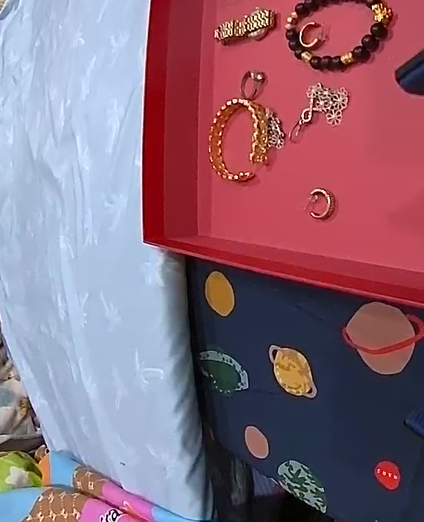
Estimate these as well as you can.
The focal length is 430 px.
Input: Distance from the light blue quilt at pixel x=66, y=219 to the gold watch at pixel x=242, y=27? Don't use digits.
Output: Thirty-four centimetres
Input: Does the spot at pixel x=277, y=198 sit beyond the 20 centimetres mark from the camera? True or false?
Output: True
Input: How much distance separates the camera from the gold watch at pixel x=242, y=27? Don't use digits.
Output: Twenty-seven centimetres
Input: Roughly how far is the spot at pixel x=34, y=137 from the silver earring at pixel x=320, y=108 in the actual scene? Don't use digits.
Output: Fifty-nine centimetres
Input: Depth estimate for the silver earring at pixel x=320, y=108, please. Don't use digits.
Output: Twenty-three centimetres
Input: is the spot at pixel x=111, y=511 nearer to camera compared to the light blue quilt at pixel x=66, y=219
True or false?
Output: True
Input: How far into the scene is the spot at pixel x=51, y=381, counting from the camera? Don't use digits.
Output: Seventy centimetres
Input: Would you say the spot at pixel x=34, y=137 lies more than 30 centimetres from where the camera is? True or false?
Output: True
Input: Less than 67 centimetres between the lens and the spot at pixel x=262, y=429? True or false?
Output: True
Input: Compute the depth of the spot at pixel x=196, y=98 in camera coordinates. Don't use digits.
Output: Thirty-two centimetres
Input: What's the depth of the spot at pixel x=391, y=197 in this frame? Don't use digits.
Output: Twenty centimetres
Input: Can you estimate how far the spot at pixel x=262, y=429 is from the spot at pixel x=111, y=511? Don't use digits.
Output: Twenty-seven centimetres
